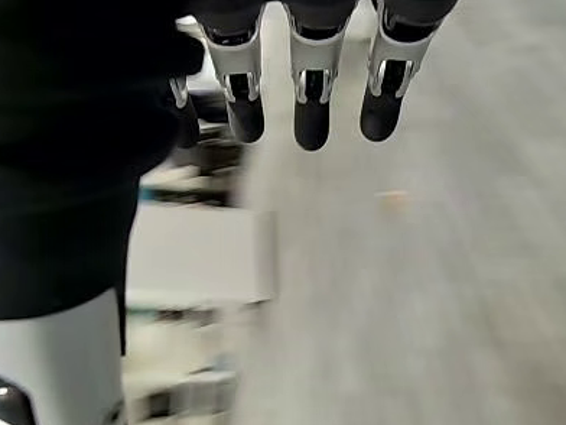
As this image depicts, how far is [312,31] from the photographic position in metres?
0.146

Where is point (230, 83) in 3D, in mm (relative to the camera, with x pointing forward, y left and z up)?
(164, 18, 44)

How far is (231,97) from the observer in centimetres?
17.3

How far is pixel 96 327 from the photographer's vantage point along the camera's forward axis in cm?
6.9

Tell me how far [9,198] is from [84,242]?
0.037 ft

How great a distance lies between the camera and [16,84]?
0.156 feet

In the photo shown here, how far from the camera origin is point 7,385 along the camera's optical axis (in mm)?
66

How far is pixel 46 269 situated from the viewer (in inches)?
2.30

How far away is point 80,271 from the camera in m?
0.062

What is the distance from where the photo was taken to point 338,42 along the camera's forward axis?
0.158 metres

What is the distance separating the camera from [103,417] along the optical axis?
0.256 feet

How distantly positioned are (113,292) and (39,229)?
0.063 ft

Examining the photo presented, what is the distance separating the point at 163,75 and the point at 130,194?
0.016m

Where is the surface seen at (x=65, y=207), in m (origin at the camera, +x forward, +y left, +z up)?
(0.056, 0.026, 0.000)

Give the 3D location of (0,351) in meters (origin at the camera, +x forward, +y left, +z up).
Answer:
(0.062, 0.040, -0.020)
